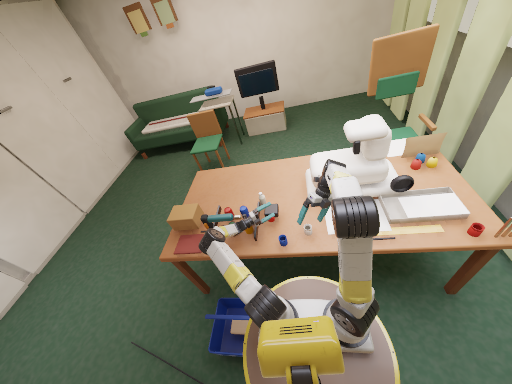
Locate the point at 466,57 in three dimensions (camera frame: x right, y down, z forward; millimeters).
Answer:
(1761, -1125, 1801)

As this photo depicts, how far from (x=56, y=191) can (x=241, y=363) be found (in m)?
3.381

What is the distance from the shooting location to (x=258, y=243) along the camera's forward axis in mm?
1436

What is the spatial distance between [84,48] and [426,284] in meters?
5.760

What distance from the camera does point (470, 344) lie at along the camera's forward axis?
54.61 inches

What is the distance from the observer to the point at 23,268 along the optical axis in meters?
2.651

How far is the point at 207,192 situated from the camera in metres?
1.951

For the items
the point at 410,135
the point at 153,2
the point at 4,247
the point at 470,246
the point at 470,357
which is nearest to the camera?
the point at 470,246

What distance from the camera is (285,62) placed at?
154.85 inches

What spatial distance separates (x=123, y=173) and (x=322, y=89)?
13.805 feet

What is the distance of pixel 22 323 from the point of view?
7.605ft

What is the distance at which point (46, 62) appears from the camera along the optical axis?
314.3 cm

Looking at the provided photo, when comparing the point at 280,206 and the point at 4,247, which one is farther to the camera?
the point at 4,247

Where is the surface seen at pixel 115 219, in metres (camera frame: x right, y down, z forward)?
(-2.099, 0.411, 3.217)

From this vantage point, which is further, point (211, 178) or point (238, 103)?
point (238, 103)

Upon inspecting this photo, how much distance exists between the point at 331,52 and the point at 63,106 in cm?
444.2

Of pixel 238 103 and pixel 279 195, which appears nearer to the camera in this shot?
pixel 279 195

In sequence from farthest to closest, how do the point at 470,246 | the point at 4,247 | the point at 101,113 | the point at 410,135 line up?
the point at 101,113 → the point at 4,247 → the point at 410,135 → the point at 470,246

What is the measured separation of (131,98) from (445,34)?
5241mm

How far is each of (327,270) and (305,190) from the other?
806 millimetres

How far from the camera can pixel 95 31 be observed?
3857 mm

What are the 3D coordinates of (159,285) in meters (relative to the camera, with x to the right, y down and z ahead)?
(-1.005, 0.974, 2.243)

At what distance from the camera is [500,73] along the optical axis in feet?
5.872
